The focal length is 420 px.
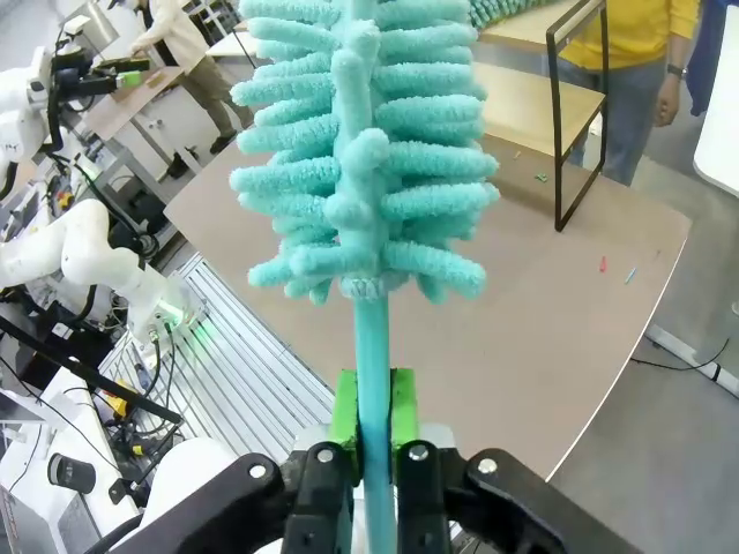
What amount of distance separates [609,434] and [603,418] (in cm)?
6.1

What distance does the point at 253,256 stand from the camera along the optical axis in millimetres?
884

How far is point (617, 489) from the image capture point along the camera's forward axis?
1.074 metres

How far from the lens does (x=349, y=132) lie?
3.64 inches

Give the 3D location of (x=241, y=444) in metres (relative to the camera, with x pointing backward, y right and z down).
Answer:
(-0.810, -0.271, 0.337)

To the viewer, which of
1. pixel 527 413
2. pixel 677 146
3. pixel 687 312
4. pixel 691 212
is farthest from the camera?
pixel 677 146

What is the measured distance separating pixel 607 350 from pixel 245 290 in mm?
683

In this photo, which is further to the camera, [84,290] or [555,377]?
[84,290]

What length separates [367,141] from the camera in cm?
8.7

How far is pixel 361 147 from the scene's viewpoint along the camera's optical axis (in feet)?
0.286

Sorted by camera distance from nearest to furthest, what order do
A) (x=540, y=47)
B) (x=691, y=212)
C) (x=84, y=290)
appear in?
(x=540, y=47) → (x=691, y=212) → (x=84, y=290)

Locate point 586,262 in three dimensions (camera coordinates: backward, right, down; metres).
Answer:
(-0.611, 0.348, -0.037)

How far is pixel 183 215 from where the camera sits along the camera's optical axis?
1.090m

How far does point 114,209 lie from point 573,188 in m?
2.356

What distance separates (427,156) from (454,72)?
2.4 centimetres

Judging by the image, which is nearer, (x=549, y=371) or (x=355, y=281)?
(x=355, y=281)

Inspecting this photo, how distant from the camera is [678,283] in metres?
1.296

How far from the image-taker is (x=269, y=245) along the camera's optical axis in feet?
2.901

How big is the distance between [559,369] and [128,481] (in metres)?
0.882

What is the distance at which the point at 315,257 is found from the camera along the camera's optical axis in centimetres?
9.9

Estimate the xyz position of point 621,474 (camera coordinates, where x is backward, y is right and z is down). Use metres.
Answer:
(-1.092, 0.825, 0.620)

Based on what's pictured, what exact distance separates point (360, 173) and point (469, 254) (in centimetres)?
63.1

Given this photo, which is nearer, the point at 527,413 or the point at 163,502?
the point at 163,502
